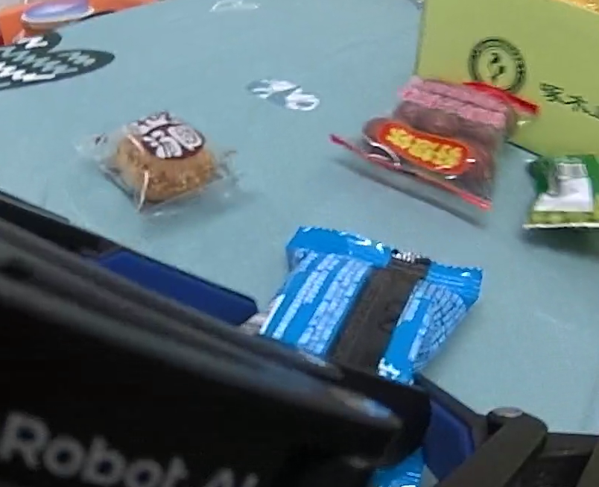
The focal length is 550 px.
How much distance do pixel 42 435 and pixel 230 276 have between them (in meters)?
0.170

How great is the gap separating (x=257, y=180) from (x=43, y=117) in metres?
0.149

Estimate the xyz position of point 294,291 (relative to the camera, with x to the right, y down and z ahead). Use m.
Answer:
(-0.001, 0.014, 0.163)

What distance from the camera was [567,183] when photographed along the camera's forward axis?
0.235 meters

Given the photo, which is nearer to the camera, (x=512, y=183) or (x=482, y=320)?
(x=482, y=320)

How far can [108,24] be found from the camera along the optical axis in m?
0.460

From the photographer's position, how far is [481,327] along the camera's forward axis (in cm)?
19.3

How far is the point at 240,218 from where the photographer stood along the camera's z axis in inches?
9.27

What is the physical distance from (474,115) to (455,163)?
0.114ft

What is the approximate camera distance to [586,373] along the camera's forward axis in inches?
7.00

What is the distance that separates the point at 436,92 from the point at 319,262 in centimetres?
15.6

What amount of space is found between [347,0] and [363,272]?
492mm

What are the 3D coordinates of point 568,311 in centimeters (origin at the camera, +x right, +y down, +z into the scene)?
(10.8, 2.6, 20.3)

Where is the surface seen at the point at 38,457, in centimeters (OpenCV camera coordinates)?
(-1.9, 1.6, 3.6)

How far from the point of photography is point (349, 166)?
276 mm

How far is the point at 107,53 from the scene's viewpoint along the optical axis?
15.68 inches

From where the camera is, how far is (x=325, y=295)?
0.162 meters

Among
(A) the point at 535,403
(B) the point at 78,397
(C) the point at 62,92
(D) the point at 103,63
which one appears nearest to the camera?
(B) the point at 78,397

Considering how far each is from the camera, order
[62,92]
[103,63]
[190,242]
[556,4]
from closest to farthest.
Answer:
[190,242] → [556,4] → [62,92] → [103,63]

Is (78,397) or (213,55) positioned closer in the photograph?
(78,397)

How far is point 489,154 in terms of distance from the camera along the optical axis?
25.9 centimetres

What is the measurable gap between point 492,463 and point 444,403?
0.119 ft

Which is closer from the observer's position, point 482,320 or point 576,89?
point 482,320
